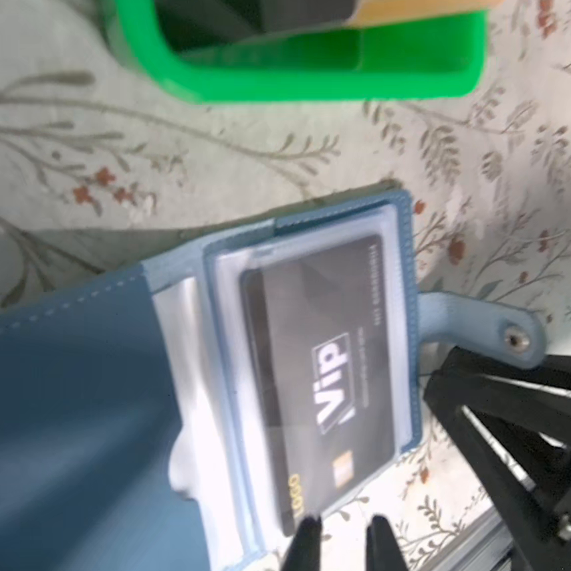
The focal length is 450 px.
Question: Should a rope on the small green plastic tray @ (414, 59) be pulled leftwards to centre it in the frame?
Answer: yes

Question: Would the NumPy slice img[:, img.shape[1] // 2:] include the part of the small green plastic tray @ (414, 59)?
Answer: yes

